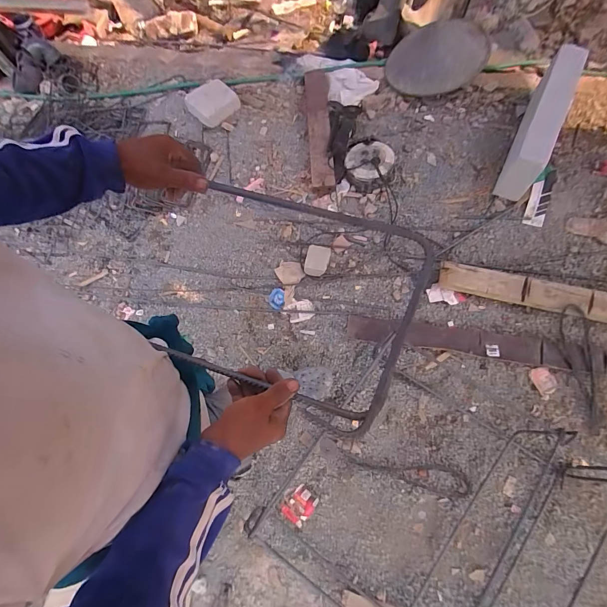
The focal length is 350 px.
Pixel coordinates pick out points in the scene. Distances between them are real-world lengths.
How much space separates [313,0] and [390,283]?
6.165 feet

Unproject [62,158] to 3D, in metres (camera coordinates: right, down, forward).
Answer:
(-0.285, -0.169, 0.399)

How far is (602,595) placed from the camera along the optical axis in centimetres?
101.0

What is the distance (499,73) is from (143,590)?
7.965ft

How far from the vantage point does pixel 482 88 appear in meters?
1.808

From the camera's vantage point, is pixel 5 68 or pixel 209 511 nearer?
pixel 209 511

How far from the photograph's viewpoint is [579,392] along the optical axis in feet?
4.029

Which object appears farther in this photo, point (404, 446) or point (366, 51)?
point (366, 51)

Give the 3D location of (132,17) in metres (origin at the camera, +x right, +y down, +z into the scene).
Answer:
(-0.962, -1.583, 1.961)

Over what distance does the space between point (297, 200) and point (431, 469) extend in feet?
3.924

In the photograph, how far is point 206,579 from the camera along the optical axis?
1.062 m

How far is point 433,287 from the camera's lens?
1.375 m

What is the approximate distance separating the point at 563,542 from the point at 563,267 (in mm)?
942

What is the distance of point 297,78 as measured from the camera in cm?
180.2

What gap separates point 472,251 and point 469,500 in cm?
91.0

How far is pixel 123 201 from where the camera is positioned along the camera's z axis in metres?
1.541

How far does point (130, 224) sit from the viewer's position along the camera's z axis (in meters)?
1.540

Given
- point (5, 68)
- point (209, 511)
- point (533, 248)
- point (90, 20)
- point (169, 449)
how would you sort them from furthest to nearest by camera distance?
point (90, 20) → point (5, 68) → point (533, 248) → point (169, 449) → point (209, 511)

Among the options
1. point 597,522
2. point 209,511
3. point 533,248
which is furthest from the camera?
point 533,248

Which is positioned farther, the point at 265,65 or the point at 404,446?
the point at 265,65

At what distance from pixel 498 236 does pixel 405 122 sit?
0.714m

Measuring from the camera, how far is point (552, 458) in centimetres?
115.8

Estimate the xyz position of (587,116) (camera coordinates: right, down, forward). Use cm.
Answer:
(127.6, -83.8, 171.2)
